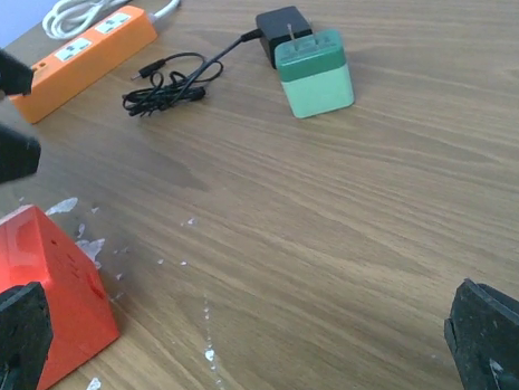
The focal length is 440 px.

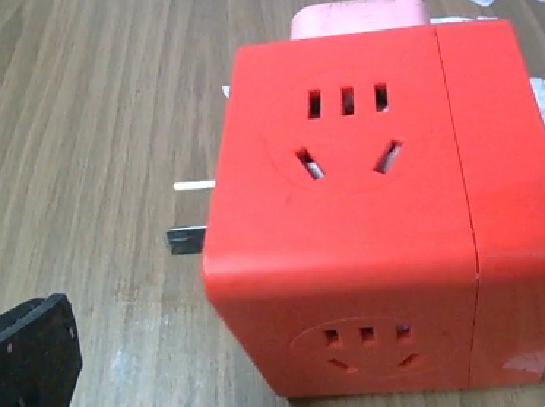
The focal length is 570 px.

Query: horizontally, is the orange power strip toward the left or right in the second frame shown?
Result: right
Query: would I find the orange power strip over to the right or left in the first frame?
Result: left
